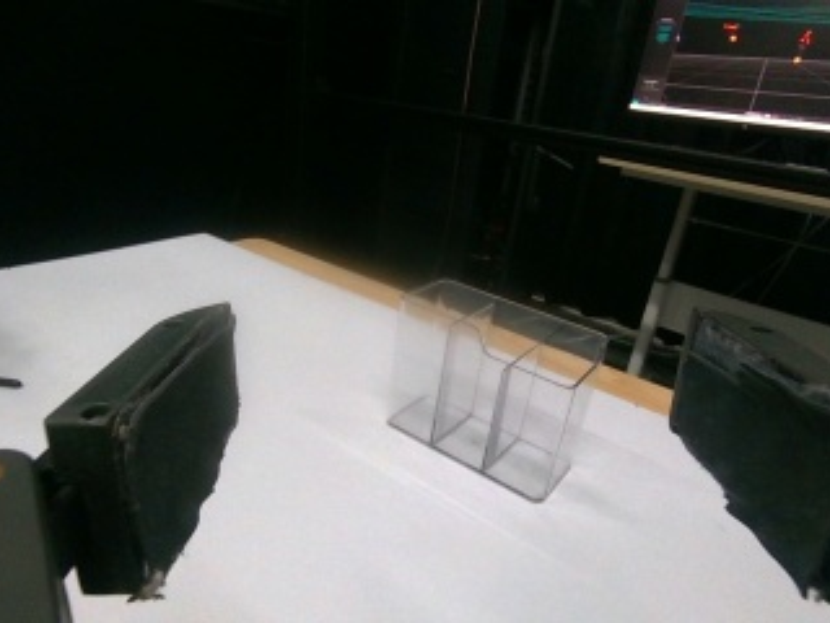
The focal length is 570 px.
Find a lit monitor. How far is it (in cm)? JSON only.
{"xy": [797, 66], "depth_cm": 133.6}
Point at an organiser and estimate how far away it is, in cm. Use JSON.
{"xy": [499, 390], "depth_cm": 34.5}
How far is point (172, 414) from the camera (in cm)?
7.4
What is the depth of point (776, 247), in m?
1.718
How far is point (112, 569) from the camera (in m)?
0.068
